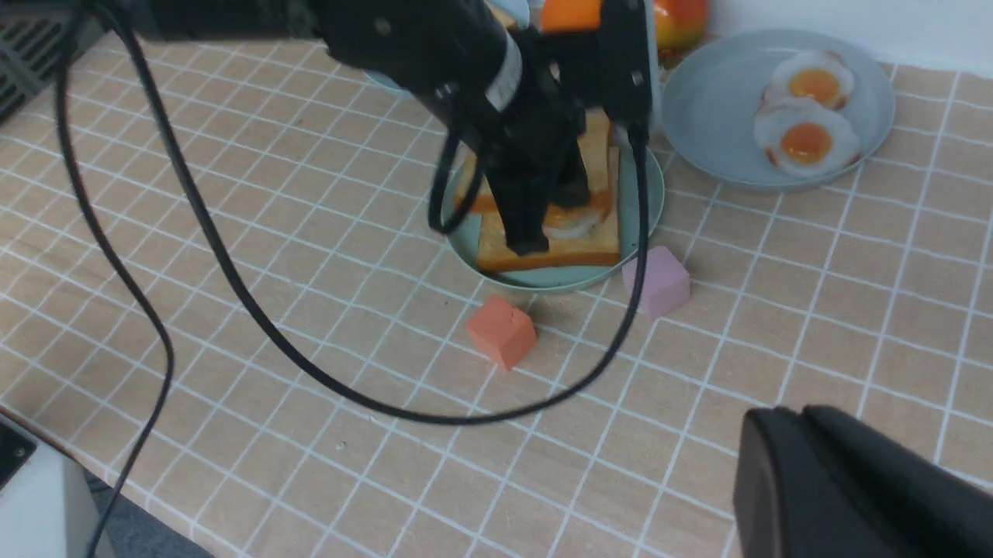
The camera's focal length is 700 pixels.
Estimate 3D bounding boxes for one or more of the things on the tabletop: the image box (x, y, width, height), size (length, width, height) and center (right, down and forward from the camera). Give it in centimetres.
orange block: [466, 294, 71, 76], [3.7, 3.7, 3.5], [0.4, 4.4, 52.4] cm
gray plate: [663, 30, 232, 163], [18.0, 16.9, 1.5], [23.8, -15.0, 60.9] cm

